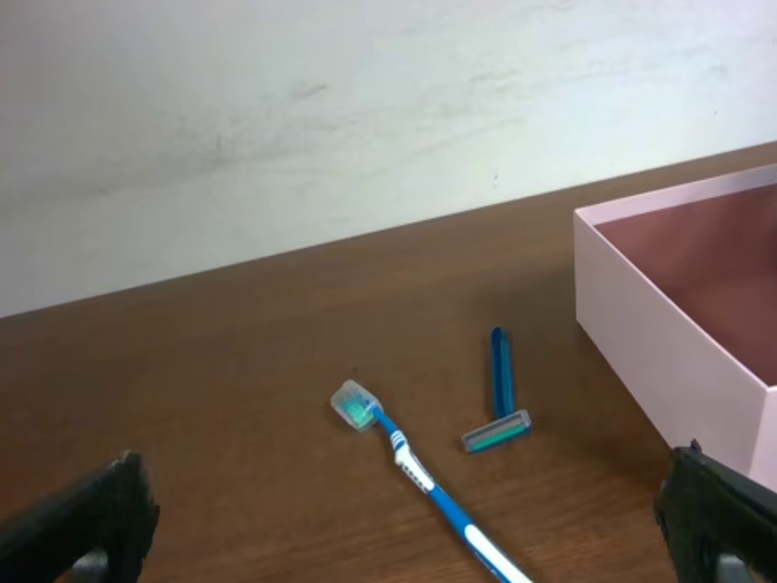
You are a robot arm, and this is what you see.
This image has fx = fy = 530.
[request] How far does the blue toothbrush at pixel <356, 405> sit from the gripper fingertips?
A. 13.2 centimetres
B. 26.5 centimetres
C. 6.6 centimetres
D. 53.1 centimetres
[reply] B. 26.5 centimetres
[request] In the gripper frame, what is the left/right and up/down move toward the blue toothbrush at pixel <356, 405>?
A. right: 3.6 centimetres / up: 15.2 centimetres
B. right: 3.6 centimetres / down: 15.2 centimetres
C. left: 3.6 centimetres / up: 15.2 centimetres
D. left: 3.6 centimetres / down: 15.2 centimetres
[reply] D. left: 3.6 centimetres / down: 15.2 centimetres
